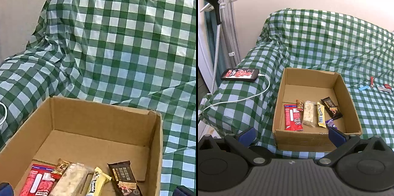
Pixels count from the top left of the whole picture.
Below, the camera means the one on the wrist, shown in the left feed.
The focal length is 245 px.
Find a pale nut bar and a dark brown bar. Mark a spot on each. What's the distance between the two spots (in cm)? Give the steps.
Pale nut bar: at (69, 184), depth ≈ 45.0 cm
Dark brown bar: at (125, 183), depth ≈ 46.9 cm
Offset in the image plane ≈ 10.9 cm
Depth offset = 46.9 - 45.0 = 1.9 cm
Total distance = √(offset in the image plane² + depth offset²) = √(10.9² + 1.9²) = 11.1 cm
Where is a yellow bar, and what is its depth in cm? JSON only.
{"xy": [95, 193], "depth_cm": 43.6}
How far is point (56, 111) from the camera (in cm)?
61.1
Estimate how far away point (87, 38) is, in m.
0.797
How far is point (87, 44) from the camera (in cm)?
80.2
